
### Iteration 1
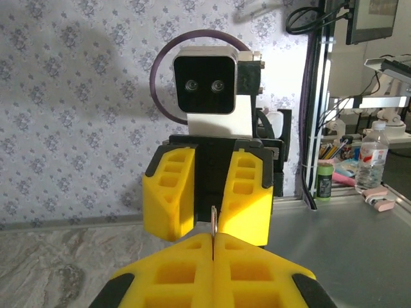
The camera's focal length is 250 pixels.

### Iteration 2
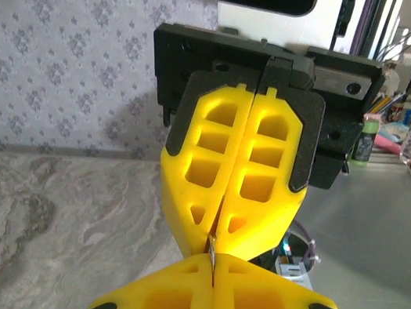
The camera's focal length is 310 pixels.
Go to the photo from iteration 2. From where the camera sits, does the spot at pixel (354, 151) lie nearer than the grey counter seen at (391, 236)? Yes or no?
No.
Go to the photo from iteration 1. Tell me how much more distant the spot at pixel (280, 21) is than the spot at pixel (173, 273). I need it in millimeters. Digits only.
536
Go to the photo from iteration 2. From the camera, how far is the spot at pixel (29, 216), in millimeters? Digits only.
520
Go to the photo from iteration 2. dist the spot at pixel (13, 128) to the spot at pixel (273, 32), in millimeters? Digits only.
775
